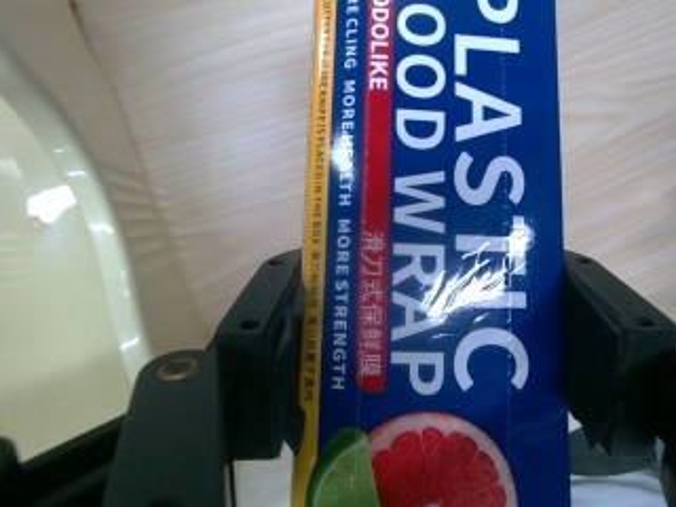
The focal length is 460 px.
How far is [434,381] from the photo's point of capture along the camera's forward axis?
0.279 ft

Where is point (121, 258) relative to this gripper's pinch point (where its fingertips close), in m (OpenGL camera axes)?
(-0.099, 0.006, -0.064)

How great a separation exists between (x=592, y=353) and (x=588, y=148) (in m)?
0.336

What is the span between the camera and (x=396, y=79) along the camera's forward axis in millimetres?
97

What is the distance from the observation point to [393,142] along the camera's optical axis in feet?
0.309

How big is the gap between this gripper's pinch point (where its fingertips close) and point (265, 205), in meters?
0.225

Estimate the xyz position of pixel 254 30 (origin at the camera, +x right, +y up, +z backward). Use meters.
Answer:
(-0.054, 0.148, -0.308)

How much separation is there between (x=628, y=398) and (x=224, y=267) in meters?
0.282

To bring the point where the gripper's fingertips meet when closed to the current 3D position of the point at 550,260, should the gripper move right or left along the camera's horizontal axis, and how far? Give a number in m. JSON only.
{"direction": "right", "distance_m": 0.023}

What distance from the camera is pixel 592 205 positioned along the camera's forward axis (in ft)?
1.182

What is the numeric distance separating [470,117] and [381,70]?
0.021m

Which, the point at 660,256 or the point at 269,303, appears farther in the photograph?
the point at 660,256

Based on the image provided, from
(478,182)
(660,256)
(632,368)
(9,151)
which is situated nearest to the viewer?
(632,368)

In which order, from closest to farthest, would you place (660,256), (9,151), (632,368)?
(632,368) → (9,151) → (660,256)

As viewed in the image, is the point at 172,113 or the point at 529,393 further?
the point at 172,113

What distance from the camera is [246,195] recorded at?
0.319m

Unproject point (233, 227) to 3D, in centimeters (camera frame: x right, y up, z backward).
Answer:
(-7.0, 1.8, -32.0)

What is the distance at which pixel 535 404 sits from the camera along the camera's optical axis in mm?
85

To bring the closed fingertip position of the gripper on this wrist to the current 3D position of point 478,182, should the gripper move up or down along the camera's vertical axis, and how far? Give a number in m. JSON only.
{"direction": "up", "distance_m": 0.022}

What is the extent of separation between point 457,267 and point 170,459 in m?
0.060

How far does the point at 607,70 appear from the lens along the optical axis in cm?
34.9

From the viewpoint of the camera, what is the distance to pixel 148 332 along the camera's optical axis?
0.568 ft

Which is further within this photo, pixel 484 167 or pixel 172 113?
pixel 172 113

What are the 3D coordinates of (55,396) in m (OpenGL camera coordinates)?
(-0.183, -0.093, -0.315)

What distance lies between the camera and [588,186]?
0.358m

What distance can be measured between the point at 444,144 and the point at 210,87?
0.254m

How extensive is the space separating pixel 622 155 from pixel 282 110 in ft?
0.910
